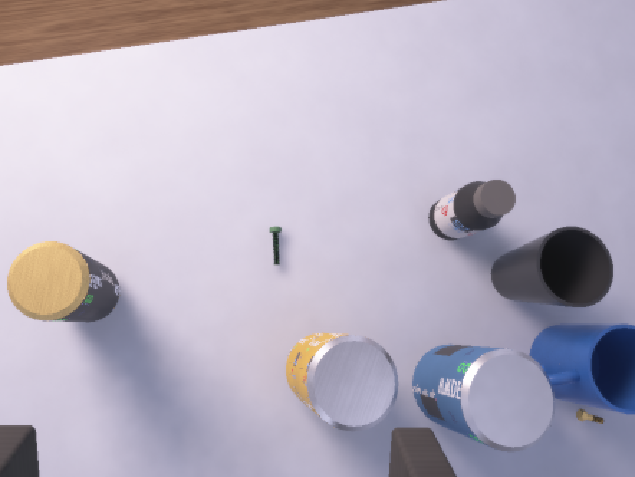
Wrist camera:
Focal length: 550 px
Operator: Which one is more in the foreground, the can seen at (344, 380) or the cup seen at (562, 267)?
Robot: The can
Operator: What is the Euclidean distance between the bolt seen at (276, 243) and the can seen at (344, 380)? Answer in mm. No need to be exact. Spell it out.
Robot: One hundred sixty-four millimetres
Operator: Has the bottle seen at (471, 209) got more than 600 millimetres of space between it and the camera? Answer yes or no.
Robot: No
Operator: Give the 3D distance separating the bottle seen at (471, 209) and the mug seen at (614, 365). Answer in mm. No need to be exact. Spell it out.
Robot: Two hundred eleven millimetres
